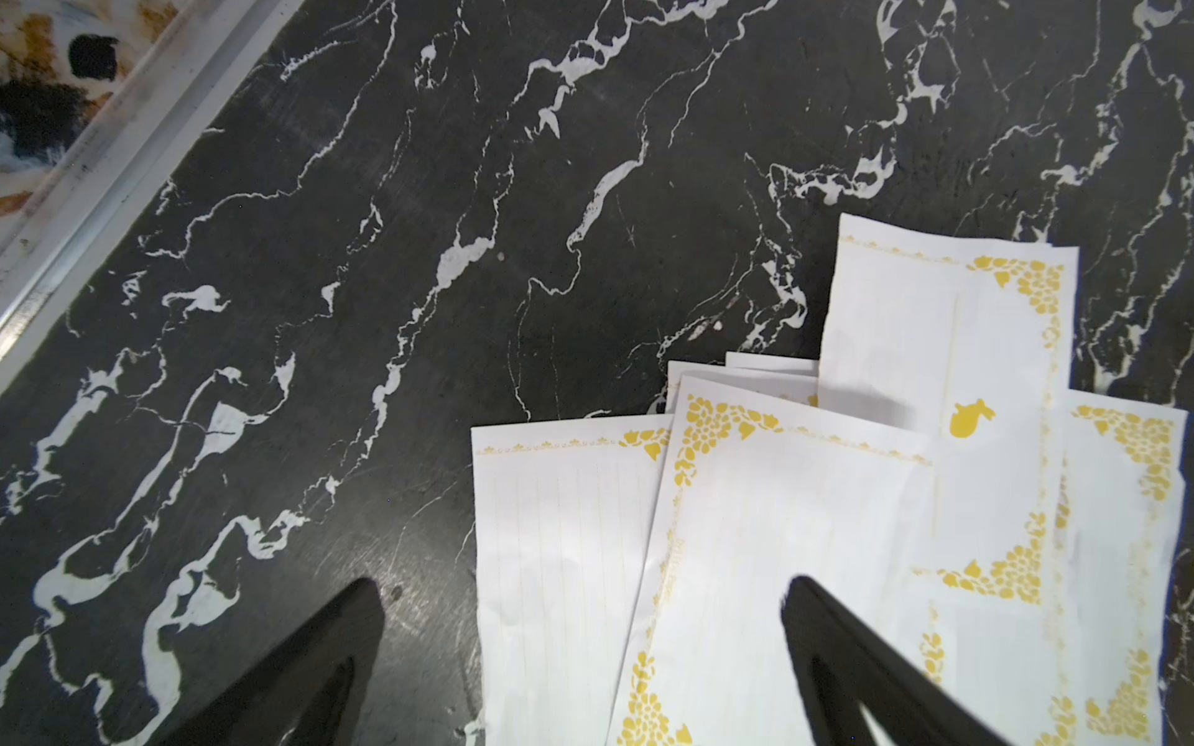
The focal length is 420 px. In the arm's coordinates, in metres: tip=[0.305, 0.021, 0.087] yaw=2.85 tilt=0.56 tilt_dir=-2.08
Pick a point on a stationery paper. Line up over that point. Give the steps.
Stationery paper: pixel (566, 480)
Going straight down, the gripper lands at: (559, 512)
Error right in the picture ≈ 0.003 m
Error up in the picture ≈ 0.012 m
Picture right, in the arm's axes = (cos(yaw), sin(yaw)) = (cos(2.85), sin(2.85)) = (-0.958, 0.287)
Picture up, in the arm's axes = (-sin(yaw), cos(yaw)) = (-0.287, -0.958)
Move = error right × picture right + error up × picture up = 0.003 × (-0.958, 0.287) + 0.012 × (-0.287, -0.958) = (-0.006, -0.011) m
Target = tip + move = (0.305, 0.021) + (-0.006, -0.011) = (0.299, 0.010) m
Distance to move = √((-0.006)² + (-0.011)²) = 0.013 m
Already lined up (within 0.02 m)? 0.013 < 0.02, so yes
